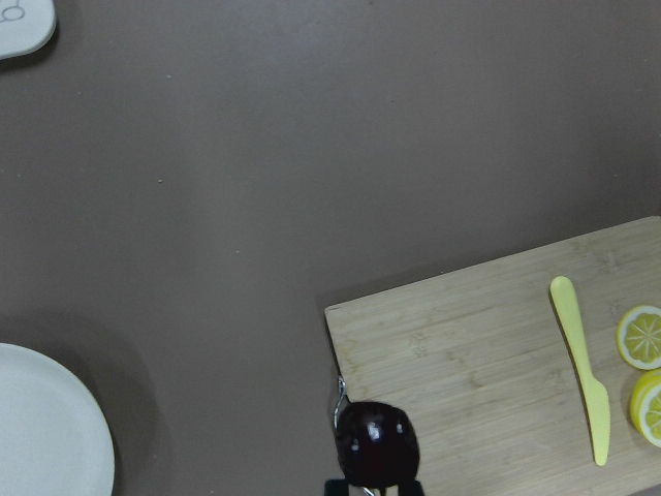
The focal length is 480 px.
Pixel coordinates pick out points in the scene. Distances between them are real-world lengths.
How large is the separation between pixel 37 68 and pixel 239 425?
0.363 metres

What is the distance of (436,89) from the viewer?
1.497 ft

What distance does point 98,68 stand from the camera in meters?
0.428

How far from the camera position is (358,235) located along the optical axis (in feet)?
1.451

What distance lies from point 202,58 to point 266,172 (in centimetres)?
11.9

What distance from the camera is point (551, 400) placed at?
43.7 cm

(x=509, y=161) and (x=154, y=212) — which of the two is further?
(x=509, y=161)

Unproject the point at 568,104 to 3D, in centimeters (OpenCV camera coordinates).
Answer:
(23.0, -13.8, 46.3)

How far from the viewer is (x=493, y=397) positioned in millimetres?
433

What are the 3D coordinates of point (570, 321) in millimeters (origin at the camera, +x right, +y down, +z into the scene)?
(218, 69, 435)

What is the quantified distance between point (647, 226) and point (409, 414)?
0.284 meters

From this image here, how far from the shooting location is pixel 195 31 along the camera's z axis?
43.8 centimetres

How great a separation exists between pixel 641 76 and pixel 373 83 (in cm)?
26.9

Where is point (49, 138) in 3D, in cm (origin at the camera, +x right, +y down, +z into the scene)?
(-24.9, -9.5, 42.0)

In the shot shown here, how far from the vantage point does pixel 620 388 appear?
17.43 inches

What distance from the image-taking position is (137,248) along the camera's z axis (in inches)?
16.57

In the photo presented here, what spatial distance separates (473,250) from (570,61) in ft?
0.690

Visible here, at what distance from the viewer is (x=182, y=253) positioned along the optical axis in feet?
1.393

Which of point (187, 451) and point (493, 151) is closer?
point (187, 451)

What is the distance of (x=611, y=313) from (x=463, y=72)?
26.6cm

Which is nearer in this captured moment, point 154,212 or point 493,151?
point 154,212
